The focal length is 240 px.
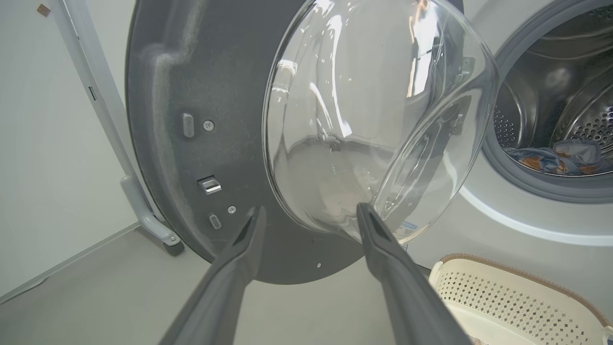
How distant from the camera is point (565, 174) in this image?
1.294 feet

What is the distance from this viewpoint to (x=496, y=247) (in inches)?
19.21

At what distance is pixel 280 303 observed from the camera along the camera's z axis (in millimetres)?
486

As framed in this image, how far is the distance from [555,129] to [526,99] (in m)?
0.115

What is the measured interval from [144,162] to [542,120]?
2.978 ft

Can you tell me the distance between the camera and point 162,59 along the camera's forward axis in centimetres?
14.7

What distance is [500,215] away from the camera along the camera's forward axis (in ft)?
1.542

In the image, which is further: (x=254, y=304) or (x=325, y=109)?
(x=254, y=304)

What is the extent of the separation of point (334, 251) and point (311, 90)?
231 millimetres

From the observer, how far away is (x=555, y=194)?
0.414 m

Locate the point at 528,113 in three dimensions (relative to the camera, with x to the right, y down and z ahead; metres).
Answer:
(0.623, -0.167, 0.640)

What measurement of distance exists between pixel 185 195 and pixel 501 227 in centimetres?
59.8

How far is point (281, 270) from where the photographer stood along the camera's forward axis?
280 mm

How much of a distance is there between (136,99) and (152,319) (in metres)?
0.494

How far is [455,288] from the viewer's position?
0.529 metres

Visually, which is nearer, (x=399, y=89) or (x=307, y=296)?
(x=399, y=89)

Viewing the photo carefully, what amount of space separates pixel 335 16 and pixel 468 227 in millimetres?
525

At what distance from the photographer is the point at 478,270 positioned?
516mm

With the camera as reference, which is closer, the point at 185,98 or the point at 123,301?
the point at 185,98

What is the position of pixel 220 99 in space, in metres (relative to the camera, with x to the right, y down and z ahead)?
(-0.064, -0.054, 0.175)

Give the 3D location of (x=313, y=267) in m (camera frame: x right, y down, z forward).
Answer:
(0.009, 0.131, 0.315)
